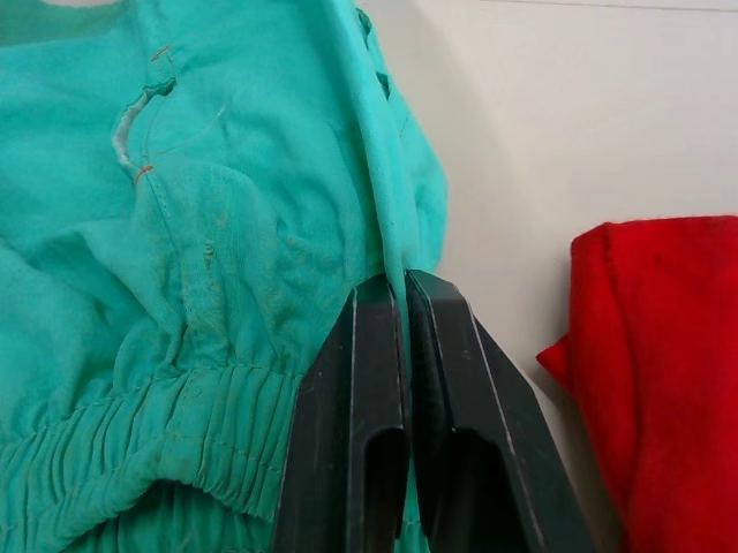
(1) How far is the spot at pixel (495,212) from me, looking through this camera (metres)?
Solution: roughly 0.13m
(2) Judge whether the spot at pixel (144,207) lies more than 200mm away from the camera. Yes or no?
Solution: no
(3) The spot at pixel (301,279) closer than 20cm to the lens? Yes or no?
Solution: yes
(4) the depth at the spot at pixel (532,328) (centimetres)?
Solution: roughly 12cm
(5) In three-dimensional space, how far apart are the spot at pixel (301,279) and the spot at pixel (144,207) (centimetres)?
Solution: roughly 5cm
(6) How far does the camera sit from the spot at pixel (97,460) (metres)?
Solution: roughly 0.08m
